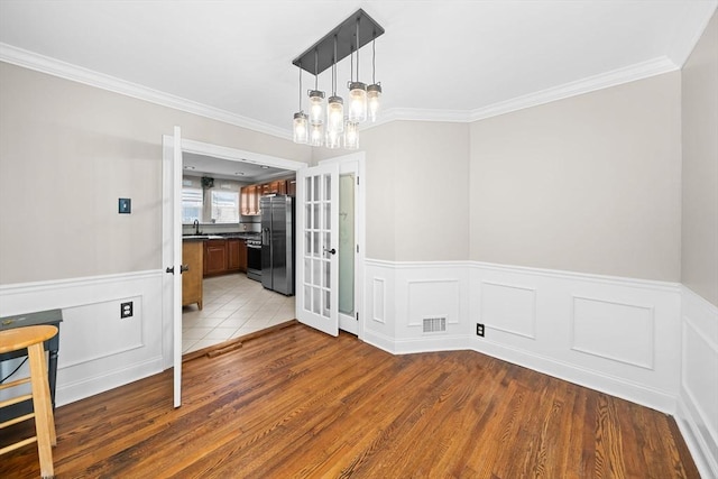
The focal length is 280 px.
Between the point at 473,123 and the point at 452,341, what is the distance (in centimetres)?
227

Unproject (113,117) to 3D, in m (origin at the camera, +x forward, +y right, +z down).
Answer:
(2.24, -1.97, -0.98)

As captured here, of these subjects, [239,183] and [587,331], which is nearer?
[587,331]

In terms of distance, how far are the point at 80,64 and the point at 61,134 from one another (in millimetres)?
522

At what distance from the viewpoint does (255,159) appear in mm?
3141

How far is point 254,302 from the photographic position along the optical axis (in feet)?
14.9

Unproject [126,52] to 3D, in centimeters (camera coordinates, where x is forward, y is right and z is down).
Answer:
(188, -158, -127)

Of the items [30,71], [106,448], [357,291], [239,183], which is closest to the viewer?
[106,448]

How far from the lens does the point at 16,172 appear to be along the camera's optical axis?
1.86 metres

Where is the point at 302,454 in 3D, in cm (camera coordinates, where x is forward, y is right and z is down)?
(159, -32, 123)

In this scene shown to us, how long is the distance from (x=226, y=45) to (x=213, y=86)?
646mm

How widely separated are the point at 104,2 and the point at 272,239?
392 cm

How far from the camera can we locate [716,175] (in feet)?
4.69

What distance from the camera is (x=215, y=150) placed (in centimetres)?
279

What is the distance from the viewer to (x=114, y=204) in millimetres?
2254

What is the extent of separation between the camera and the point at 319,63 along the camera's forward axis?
1959 mm

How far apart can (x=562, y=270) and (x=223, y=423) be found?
285 centimetres

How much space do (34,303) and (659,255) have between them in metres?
4.42

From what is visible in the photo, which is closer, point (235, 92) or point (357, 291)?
point (235, 92)

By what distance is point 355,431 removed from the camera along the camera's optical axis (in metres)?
1.78

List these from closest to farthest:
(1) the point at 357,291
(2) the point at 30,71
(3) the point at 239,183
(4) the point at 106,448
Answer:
(4) the point at 106,448
(2) the point at 30,71
(1) the point at 357,291
(3) the point at 239,183

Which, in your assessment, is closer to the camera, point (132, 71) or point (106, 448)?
point (106, 448)

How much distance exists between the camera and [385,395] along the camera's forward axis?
2.15 metres
